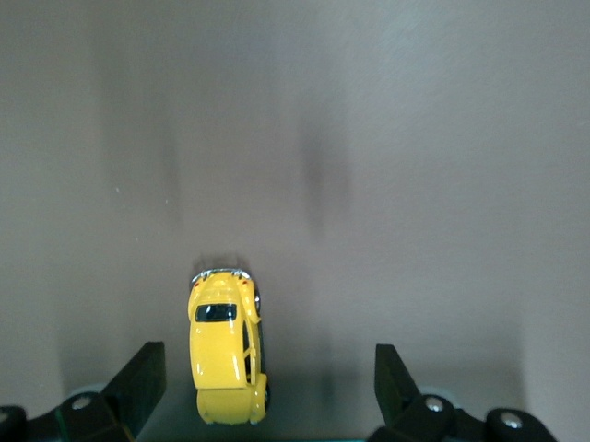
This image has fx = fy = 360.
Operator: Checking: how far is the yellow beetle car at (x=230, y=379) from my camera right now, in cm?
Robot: 21.6 centimeters
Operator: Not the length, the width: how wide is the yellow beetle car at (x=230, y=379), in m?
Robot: 0.048 meters
